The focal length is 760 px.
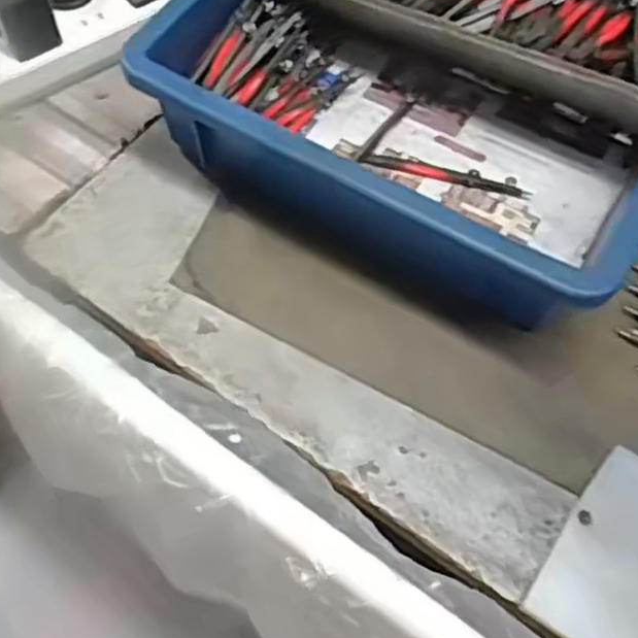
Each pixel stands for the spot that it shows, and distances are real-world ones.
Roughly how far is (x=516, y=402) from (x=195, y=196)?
8.73 inches

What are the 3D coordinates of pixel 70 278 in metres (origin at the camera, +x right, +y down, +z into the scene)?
(-0.143, -0.023, 0.433)

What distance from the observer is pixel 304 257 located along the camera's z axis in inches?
17.29

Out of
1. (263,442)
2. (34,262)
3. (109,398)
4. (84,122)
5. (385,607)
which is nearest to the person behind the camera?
(385,607)

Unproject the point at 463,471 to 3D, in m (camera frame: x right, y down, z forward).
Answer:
(0.071, 0.075, 0.388)

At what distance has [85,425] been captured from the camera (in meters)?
0.300

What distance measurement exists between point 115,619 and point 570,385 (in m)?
0.291

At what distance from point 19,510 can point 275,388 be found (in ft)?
0.674

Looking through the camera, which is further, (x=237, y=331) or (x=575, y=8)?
(x=575, y=8)

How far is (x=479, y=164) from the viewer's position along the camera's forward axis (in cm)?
47.3

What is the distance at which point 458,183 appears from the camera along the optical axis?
18.36 inches

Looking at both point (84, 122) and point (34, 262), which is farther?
point (84, 122)

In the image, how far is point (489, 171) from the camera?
47.0cm

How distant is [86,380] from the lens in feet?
0.992

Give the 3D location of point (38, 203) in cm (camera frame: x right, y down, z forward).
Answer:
(-17.1, -7.0, 45.4)

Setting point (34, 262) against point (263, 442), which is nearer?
point (263, 442)

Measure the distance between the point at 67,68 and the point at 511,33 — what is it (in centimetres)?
28.6

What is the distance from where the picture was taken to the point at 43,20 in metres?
0.477

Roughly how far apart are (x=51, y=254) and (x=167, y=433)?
19.5 centimetres

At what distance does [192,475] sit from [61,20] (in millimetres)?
354

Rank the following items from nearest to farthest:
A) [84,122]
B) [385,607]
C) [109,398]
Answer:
1. [385,607]
2. [109,398]
3. [84,122]

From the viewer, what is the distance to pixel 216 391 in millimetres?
401

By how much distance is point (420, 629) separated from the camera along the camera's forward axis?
0.881 ft
